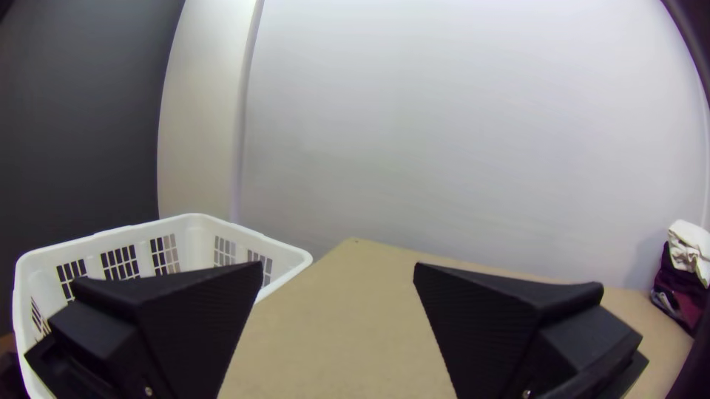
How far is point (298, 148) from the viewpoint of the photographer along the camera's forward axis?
68.6cm

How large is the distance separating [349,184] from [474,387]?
60.3 centimetres

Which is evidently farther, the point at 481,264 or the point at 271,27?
the point at 271,27

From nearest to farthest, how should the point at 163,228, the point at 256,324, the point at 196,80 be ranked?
the point at 256,324 < the point at 163,228 < the point at 196,80

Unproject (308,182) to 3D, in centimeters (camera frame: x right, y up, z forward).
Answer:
(-7.9, 6.1, 69.2)

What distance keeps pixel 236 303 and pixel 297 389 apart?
0.576 ft

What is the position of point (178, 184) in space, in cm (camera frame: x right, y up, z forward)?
(-65.2, 8.3, 90.3)

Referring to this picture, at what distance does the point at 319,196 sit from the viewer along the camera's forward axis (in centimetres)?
68.8

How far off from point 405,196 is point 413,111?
0.208 metres

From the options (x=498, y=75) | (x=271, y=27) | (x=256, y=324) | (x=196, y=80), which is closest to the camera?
(x=256, y=324)

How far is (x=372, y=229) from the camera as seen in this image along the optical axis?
0.646 m

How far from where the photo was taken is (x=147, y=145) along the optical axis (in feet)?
2.901

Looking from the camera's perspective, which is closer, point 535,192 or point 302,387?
point 302,387

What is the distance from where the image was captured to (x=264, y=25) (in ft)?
2.159

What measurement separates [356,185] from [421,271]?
549 millimetres

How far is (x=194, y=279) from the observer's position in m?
0.062

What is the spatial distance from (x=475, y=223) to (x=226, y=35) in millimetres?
979

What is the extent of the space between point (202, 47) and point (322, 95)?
590mm

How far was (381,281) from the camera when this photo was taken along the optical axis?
415mm

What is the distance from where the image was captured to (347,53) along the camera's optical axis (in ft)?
1.920

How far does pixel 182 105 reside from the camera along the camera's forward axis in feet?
2.722

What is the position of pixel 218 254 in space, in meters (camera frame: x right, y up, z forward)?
(-0.311, -0.132, 0.610)

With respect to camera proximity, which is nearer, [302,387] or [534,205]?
[302,387]
